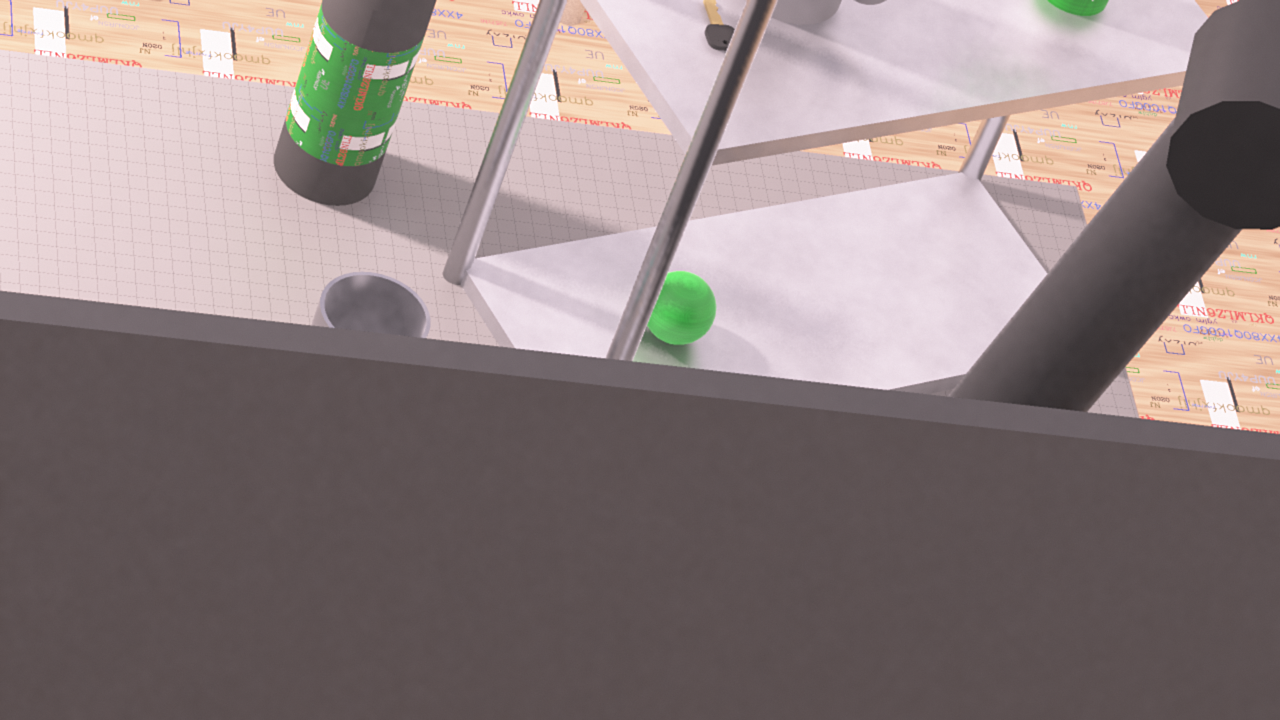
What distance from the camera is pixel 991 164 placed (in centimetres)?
471.6

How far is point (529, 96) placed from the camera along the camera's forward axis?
125.27 inches

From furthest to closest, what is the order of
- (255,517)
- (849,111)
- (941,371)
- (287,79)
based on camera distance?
(287,79), (941,371), (849,111), (255,517)

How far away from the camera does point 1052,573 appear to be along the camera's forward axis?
100.15 inches

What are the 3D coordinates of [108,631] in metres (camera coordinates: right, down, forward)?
(-0.284, 0.145, 2.481)

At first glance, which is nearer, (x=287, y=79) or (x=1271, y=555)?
(x=1271, y=555)

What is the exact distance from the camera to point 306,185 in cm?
331.5

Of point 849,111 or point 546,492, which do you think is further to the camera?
point 849,111

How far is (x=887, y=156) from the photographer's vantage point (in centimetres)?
467.8

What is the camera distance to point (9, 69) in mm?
3330

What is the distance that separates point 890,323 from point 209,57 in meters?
1.288

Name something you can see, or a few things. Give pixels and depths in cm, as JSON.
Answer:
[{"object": "ball", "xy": [683, 309], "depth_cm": 326.6}]

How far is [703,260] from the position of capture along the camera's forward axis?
337.5 centimetres

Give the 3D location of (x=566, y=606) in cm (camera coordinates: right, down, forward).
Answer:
(-4.0, 13.4, 251.3)

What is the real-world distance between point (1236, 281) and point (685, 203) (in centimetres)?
176.7

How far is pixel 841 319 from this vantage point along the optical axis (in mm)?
3372

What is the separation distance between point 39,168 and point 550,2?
40.5 centimetres

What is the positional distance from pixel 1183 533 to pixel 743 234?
921 millimetres
